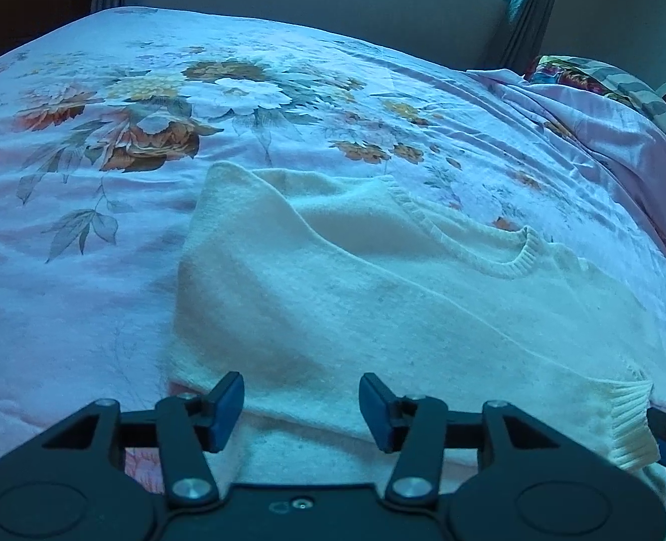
(1) Estimate the true distance between pixel (475, 87) and pixel (272, 98). Tell me briefly.
Solution: A string stretched from pixel (475, 87) to pixel (272, 98) would measure 70.3 centimeters.
(2) From the camera, how far is pixel (272, 98)? Tell me briefly.
Solution: Pixel (272, 98) sits 41.1 centimeters from the camera.
(3) Is pixel (368, 18) farther from the camera than pixel (470, 169), or is it the other way around? Tell me briefly.
Solution: Between pixel (470, 169) and pixel (368, 18), the one that lies farther from the camera is pixel (368, 18).
(4) Pixel (101, 309) — depth? Tell me briefly.
Solution: The distance from the camera to pixel (101, 309) is 17.5 centimeters.
(5) Is pixel (335, 89) further back in the scene than pixel (475, 87)?
Solution: no
